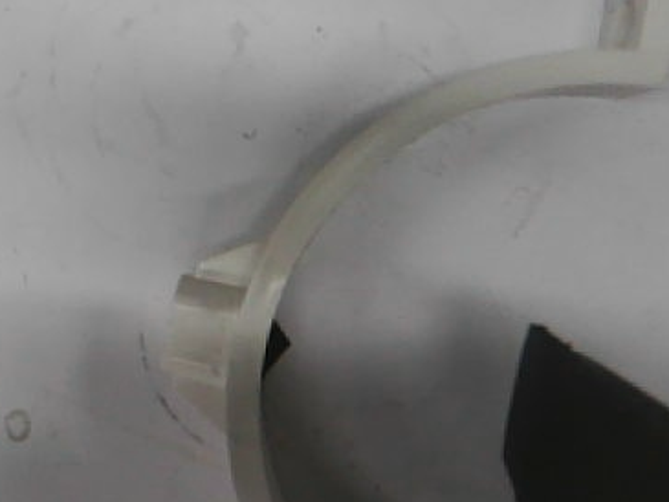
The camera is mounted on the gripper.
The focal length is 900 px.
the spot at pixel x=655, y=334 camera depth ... 17.5 centimeters
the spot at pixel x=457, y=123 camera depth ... 17.1 centimeters
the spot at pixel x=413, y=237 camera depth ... 17.2 centimeters
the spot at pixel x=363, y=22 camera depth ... 16.9 centimeters
